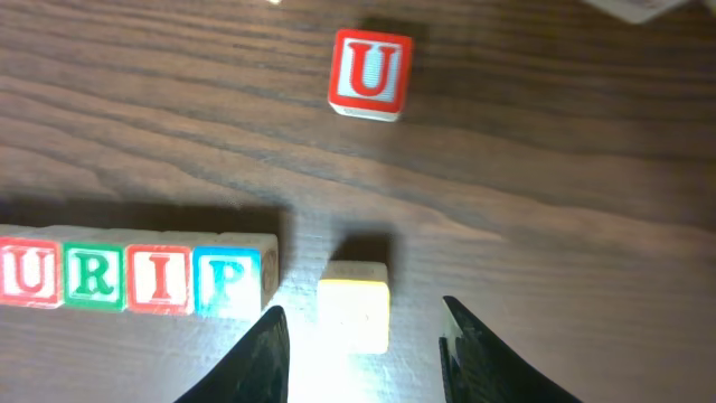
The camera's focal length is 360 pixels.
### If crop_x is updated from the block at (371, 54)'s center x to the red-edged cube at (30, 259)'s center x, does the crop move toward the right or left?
Left

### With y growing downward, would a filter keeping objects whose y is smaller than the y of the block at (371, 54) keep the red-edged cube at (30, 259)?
No

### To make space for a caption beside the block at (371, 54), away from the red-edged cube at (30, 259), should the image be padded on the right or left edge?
Right

